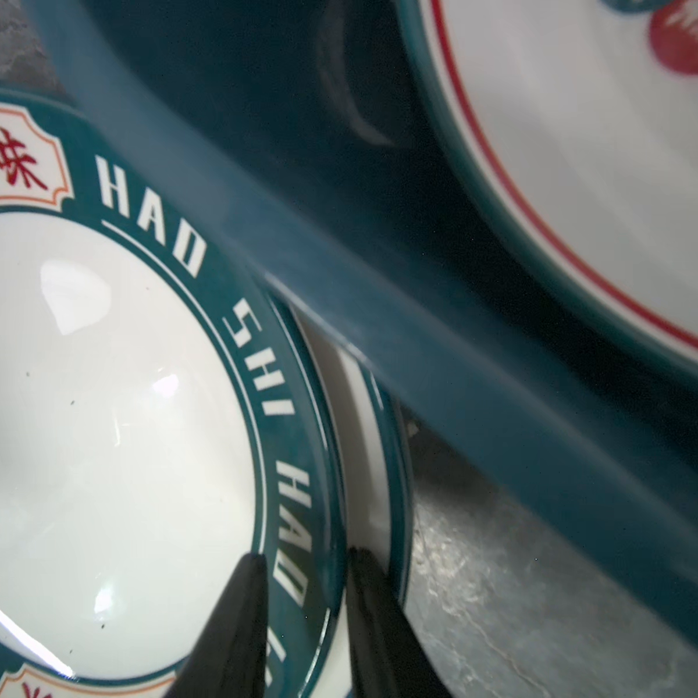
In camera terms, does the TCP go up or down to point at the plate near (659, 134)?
up
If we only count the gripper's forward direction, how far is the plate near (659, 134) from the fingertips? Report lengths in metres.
0.019 m
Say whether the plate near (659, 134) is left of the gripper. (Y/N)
N
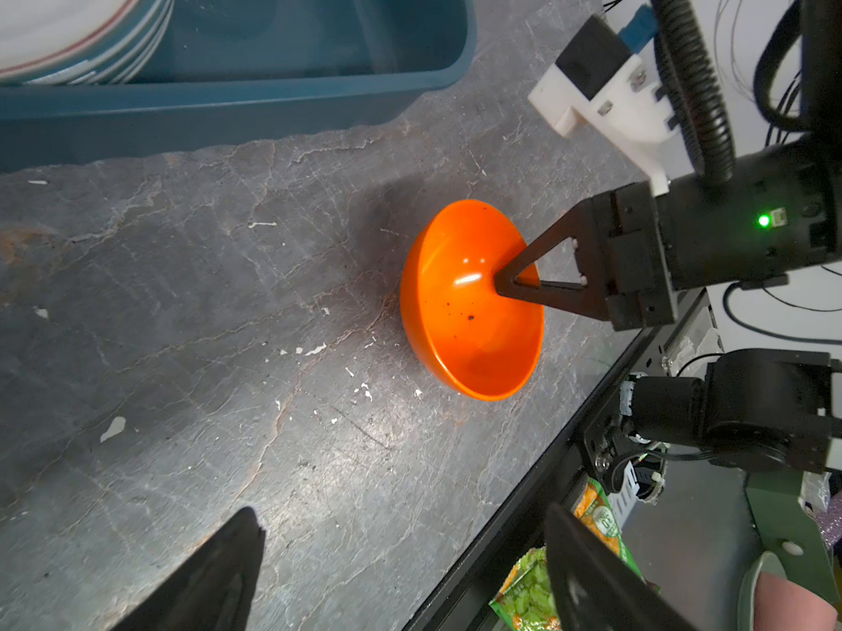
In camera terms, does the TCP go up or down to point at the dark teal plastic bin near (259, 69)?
up
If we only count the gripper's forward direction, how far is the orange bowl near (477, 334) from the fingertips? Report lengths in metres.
0.158 m
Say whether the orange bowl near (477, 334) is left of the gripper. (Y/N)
N
